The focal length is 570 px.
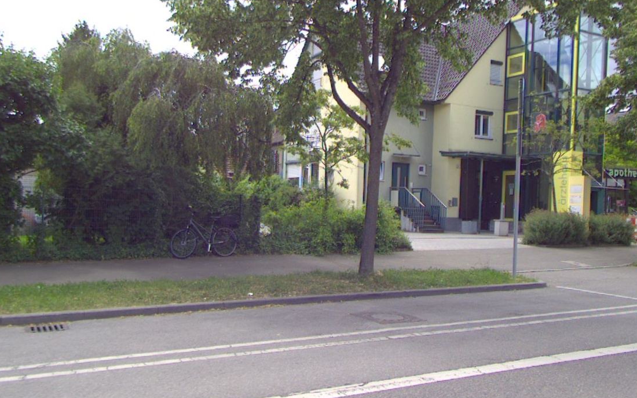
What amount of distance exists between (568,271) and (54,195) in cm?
1278

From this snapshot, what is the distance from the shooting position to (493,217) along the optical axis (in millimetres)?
25901

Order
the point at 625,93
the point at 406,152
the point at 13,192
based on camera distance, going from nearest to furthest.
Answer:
the point at 13,192
the point at 625,93
the point at 406,152

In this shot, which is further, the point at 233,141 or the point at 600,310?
the point at 233,141

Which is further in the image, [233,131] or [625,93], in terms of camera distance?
[625,93]

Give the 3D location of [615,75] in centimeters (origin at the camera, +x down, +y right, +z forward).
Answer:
(-374, 933, 1875)

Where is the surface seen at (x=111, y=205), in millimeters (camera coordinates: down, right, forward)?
(149, -4694, 12603)

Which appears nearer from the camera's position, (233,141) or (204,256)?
(204,256)

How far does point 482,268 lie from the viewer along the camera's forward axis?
1268cm

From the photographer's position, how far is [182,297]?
8.45 m

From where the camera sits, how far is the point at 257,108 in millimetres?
14523

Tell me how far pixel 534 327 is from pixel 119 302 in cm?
567

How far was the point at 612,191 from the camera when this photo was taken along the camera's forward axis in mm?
32631

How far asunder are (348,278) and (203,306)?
3.17 metres

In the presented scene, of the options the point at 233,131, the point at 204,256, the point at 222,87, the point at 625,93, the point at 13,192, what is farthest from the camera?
the point at 625,93

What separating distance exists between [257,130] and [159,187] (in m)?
2.89

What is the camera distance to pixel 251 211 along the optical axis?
1439 cm

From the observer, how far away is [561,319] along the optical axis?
322 inches

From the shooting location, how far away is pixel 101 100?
14.1 meters

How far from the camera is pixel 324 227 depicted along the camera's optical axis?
1524 cm

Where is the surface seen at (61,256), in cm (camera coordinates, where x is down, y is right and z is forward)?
(118, -543, 1168)

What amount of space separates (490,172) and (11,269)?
2463 centimetres

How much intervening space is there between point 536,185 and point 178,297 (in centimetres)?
2378
